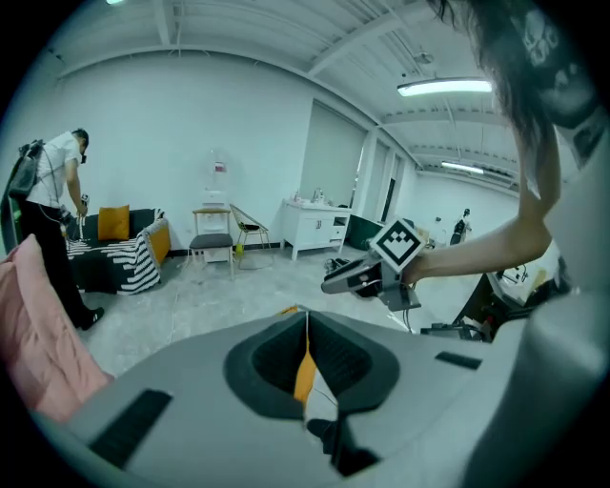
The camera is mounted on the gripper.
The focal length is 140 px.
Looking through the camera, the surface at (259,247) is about 82.8 in away.
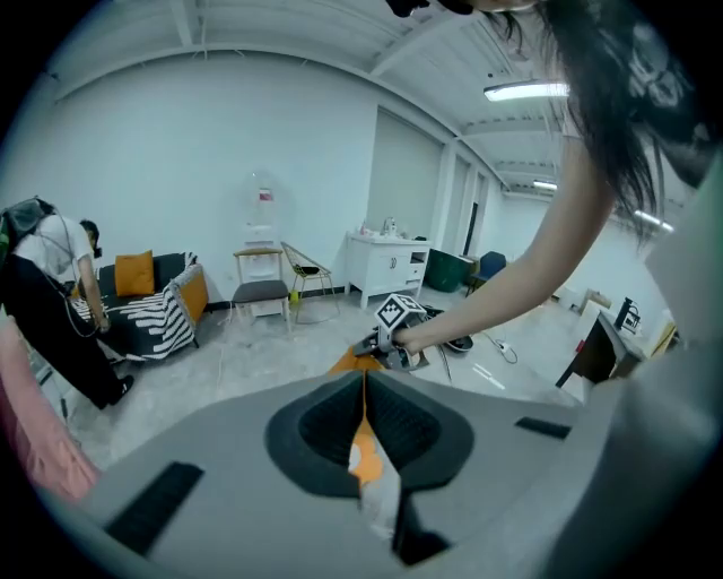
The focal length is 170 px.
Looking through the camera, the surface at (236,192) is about 47.3 in away.
